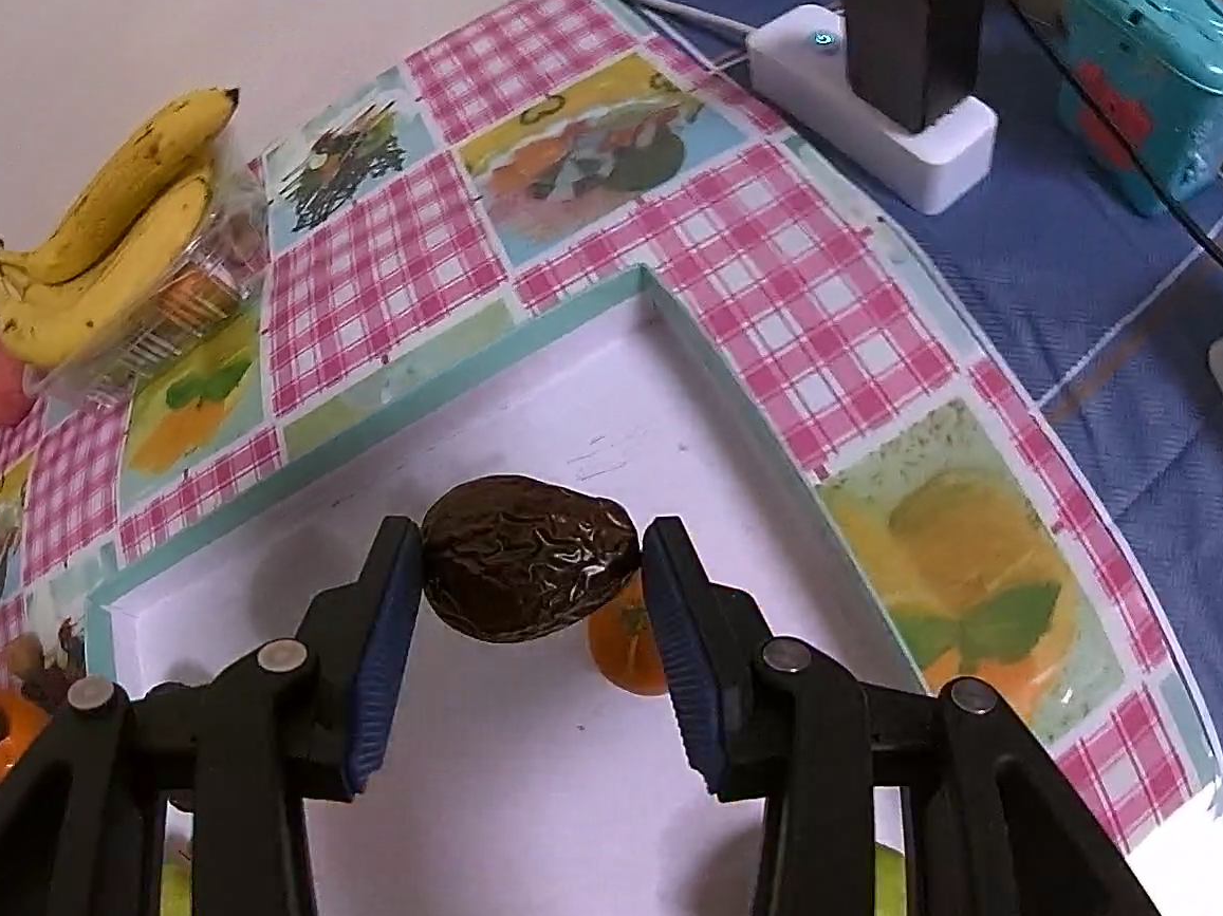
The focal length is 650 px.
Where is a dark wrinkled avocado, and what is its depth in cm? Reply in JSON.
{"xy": [519, 555], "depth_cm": 11.4}
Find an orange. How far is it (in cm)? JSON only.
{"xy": [619, 631], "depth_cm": 15.6}
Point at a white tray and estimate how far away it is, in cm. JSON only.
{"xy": [537, 855], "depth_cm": 15.5}
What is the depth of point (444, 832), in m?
0.17
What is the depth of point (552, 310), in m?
0.21
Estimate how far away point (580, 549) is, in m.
0.12
